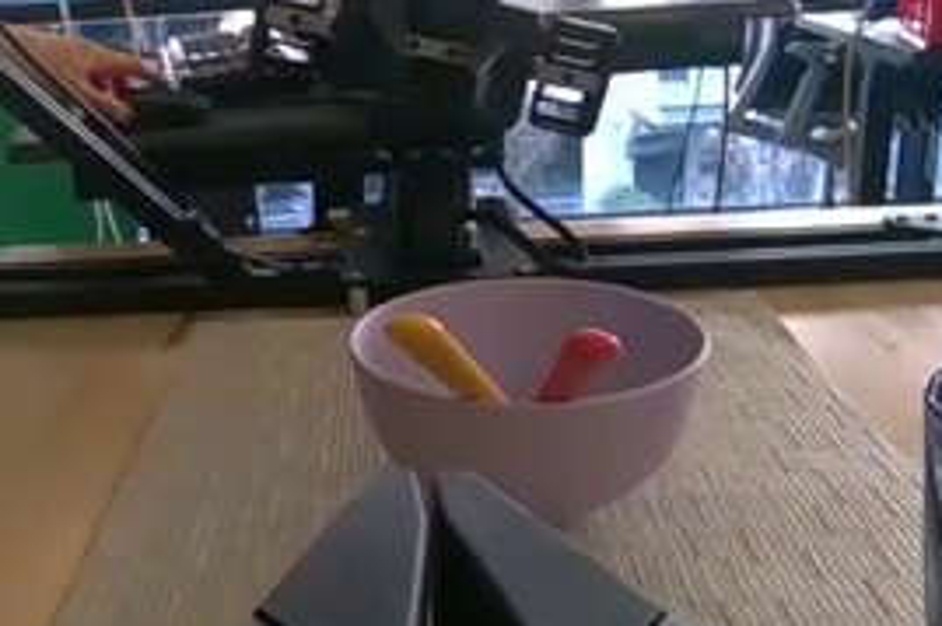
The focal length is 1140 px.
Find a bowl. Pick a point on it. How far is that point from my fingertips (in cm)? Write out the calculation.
Where the fingertips would meet: pixel (431, 516), depth ≈ 10.9 cm
Bowl: pixel (569, 456), depth ≈ 42.8 cm
Forward = object depth - fingertip depth = 42.8 - 10.9 = 31.9 cm
Right of the fingertips ≈ 8.3 cm
Down from the fingertips ≈ 3.2 cm
Straight-line distance = sqrt(forward^2 + right^2 + down^2) = sqrt(31.9^2 + 8.3^2 + 3.2^2) = 33.1 cm
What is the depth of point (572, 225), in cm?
81.3
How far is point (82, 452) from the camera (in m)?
0.563
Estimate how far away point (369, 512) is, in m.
0.093
